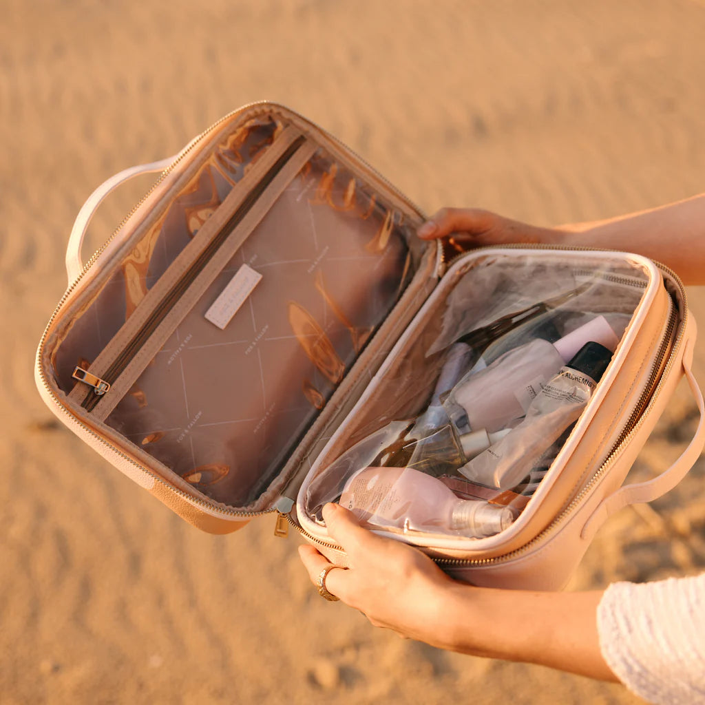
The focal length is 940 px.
[request] So how far away from us is the zipper track located at (189, 276) in this picture? (Unit: cm) Roughly is fine. Answer in a sentence.
[reply] The zipper track located at (189, 276) is at a depth of 65 cm.
[request] How far is the point at (323, 474) from where the picture was taken? (Unit: cm) Roughly is fine. Answer in a sentence.
[reply] The distance from the camera to the point at (323, 474) comes out to 64 cm.
[request] What's the depth to the white label tag? (Unit: cm) Roughly is fine. Answer in a sentence.
[reply] In this image, the depth of the white label tag is roughly 66 cm.
[request] What's the z-distance of the point at (434, 286) from the camera? (Unit: cm) Roughly is fine. Answer in a sentence.
[reply] The camera is separated from the point at (434, 286) by 72 cm.
[request] How far is the white label tag located at (233, 296) from the zipper track located at (189, 276)? (Unit: cm) Roughly is fine. Reply in plain English.
[reply] Straight-line distance, the white label tag located at (233, 296) to the zipper track located at (189, 276): 3 cm.
[request] Depth to the point at (364, 214), please. (Unit: cm) Roughly is fine. Answer in a sentence.
[reply] Measured from the camera, the point at (364, 214) is 72 cm away.
